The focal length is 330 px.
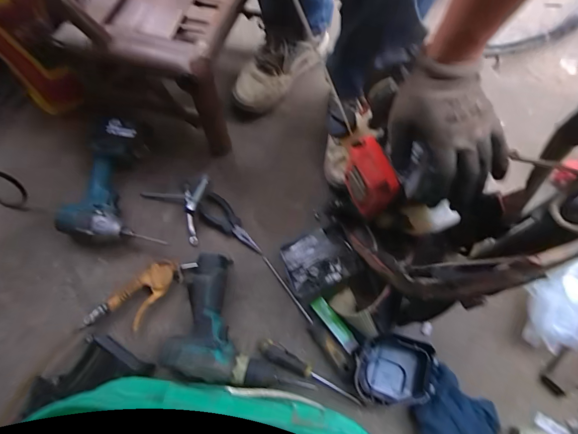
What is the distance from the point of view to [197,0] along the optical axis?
0.620m

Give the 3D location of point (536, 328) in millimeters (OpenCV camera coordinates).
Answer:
(404, 181, 542)

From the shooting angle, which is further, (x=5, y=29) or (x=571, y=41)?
(x=571, y=41)

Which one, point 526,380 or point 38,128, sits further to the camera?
point 38,128

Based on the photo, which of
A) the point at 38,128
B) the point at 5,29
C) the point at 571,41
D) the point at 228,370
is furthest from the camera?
the point at 571,41

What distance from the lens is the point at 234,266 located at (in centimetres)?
62.6

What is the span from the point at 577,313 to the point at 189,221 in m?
0.671

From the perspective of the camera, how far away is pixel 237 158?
0.719 metres

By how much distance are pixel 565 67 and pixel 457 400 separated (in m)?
1.006

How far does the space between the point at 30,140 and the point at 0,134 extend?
53mm

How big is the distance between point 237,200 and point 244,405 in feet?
1.438

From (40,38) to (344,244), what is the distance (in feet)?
2.200

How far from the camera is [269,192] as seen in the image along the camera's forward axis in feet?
2.285

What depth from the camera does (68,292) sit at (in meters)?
0.625

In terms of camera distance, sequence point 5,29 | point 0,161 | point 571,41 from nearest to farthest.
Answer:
point 5,29 → point 0,161 → point 571,41

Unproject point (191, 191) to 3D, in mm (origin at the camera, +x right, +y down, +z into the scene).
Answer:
(-200, -53, 682)

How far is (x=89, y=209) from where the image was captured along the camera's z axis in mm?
623

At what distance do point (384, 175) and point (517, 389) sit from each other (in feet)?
1.423

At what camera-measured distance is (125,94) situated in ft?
2.193

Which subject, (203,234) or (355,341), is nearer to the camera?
(355,341)

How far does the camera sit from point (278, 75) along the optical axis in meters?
0.706

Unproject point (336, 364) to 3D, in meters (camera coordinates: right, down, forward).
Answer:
(0.079, 0.246, 0.556)

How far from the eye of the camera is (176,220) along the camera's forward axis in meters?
0.657
